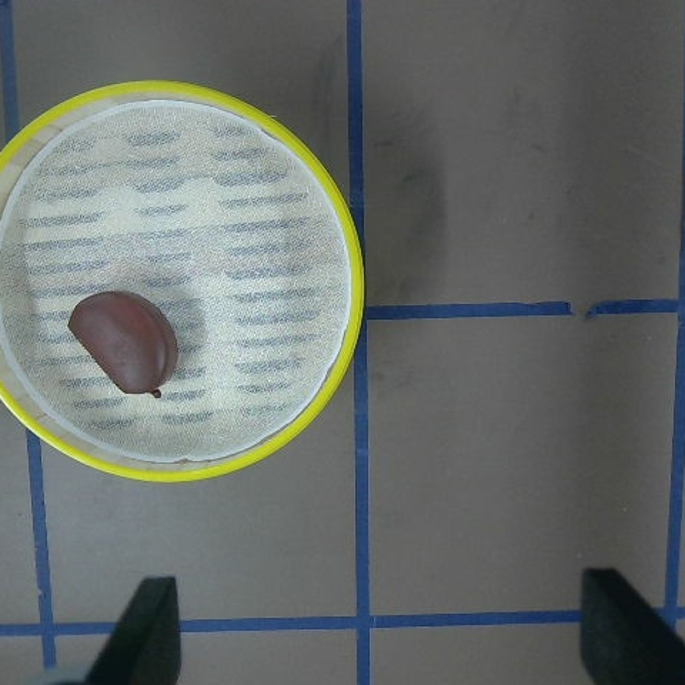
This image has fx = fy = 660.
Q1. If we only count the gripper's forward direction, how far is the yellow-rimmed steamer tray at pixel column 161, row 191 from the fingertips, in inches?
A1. Around 9.7 in forward.

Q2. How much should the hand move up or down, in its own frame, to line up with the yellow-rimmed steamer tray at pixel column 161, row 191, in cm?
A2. The TCP, moving up or down in gripper coordinates to center on the yellow-rimmed steamer tray at pixel column 161, row 191, needs to go 12.6 cm up.

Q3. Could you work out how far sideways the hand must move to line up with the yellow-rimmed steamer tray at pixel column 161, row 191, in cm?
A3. For the yellow-rimmed steamer tray at pixel column 161, row 191: 11.0 cm to the left.

